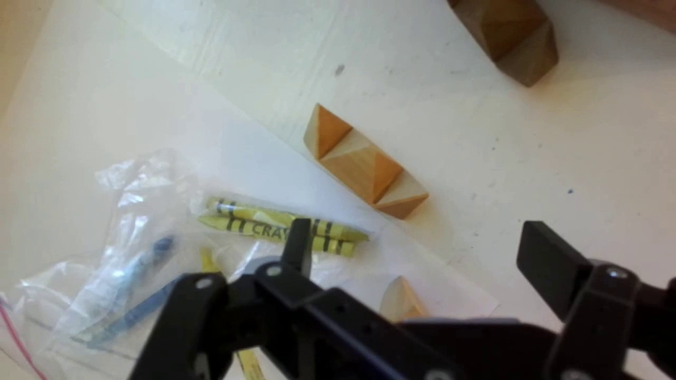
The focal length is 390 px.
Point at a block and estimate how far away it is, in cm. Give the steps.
Pixel: (362, 167)
Endpoints: (309, 123), (414, 209)
Size in the image = √((414 - 309)² + (209 - 123)²) = 136 px
Actual size ≈ 6.2 cm
Depth = focal length × actual size / size in the image = 390 × 6.2 / 136 = 17.8 cm
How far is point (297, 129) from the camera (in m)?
0.20
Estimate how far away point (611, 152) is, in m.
0.17
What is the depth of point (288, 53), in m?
0.19
